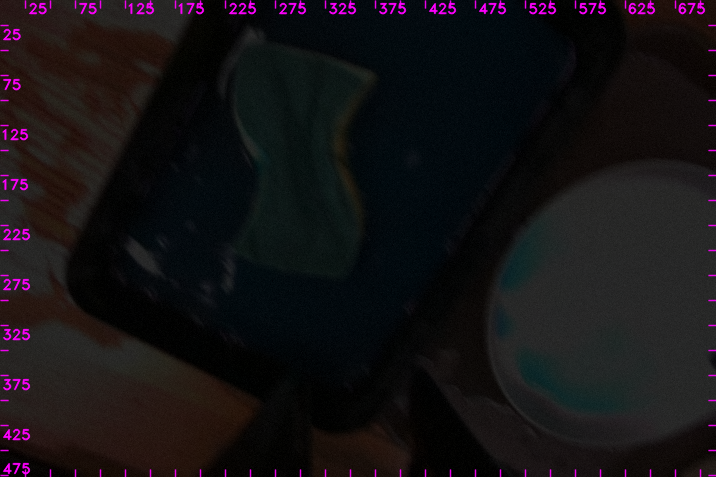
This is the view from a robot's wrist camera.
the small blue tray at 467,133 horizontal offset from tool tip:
right 6.3 cm
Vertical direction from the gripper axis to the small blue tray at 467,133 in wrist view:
up
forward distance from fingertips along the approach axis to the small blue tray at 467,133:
18.1 cm
